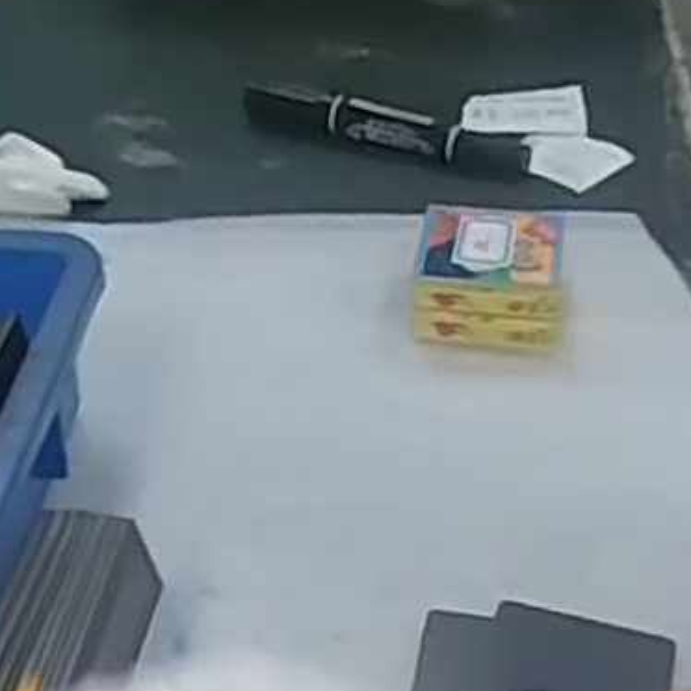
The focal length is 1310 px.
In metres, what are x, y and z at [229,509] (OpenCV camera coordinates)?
(-0.037, 0.053, 0.424)

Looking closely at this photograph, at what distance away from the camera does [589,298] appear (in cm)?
50.8

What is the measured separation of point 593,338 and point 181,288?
0.162 meters

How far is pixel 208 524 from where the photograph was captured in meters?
0.419

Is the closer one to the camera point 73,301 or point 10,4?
point 73,301

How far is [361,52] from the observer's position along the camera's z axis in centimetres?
69.4

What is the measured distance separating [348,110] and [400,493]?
23.6 cm

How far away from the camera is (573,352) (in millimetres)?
485

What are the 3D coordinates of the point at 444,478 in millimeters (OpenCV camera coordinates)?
(33, 44, 436)

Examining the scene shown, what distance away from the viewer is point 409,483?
434 mm

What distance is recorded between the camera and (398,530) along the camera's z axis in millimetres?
417

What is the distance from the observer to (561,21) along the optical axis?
2.447 feet

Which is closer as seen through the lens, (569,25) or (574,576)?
(574,576)

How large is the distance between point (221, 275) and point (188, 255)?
0.79 inches

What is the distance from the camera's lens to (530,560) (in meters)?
0.403

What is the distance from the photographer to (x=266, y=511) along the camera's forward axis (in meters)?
0.427

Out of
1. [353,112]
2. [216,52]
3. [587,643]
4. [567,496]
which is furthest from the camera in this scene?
[216,52]

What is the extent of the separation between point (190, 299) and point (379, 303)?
0.244 feet

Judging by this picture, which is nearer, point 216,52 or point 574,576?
point 574,576

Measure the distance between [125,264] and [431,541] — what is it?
19.0 centimetres

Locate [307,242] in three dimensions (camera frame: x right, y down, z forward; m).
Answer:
(-0.016, -0.043, 0.552)

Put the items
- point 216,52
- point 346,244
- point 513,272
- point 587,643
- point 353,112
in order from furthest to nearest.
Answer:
point 216,52 → point 353,112 → point 346,244 → point 513,272 → point 587,643

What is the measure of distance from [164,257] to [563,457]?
0.629 ft
